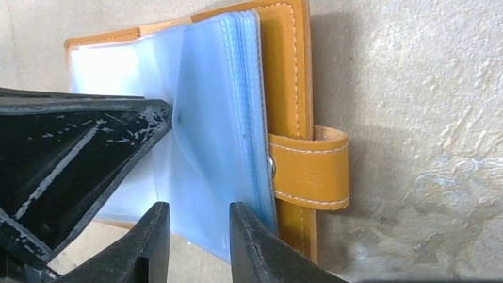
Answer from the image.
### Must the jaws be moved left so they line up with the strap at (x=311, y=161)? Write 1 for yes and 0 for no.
0

